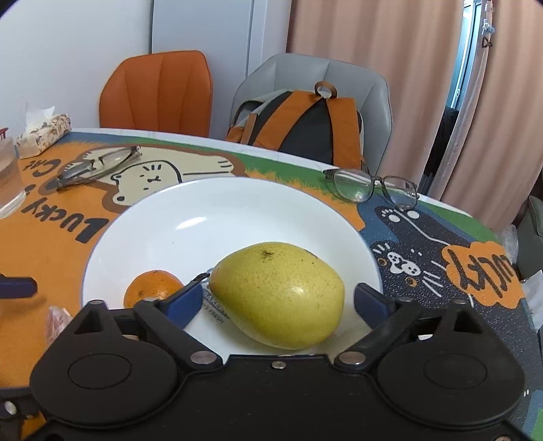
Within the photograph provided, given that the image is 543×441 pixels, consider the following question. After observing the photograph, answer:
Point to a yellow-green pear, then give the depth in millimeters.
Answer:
(278, 292), 121 millimeters

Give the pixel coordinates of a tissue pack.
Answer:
(44, 134)

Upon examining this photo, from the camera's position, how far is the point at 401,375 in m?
0.046

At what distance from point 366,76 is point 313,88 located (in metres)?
0.164

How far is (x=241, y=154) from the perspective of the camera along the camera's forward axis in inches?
14.75

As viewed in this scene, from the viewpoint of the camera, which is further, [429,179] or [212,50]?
[429,179]

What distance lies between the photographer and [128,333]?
0.073m

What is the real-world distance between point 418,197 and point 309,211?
211 millimetres

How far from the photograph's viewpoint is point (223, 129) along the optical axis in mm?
963

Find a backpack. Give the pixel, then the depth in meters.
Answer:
[305,126], 0.586 meters

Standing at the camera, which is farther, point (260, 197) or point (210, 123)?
point (210, 123)

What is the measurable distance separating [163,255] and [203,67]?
87.9cm

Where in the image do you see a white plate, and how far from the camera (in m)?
(204, 190), 0.226 m

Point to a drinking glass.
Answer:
(8, 180)

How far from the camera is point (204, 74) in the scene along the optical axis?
0.793 m

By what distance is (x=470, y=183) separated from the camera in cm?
122.2

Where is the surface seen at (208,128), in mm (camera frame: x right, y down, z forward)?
(-264, -361, 886)

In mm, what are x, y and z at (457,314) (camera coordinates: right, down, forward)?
(65, 33, 71)

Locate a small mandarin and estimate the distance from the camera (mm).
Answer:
[153, 285], 132 mm

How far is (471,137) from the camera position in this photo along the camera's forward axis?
1067 mm

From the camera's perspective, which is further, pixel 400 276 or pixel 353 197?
pixel 353 197

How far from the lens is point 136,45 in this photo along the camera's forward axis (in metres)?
0.773

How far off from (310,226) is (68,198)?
1.026 feet
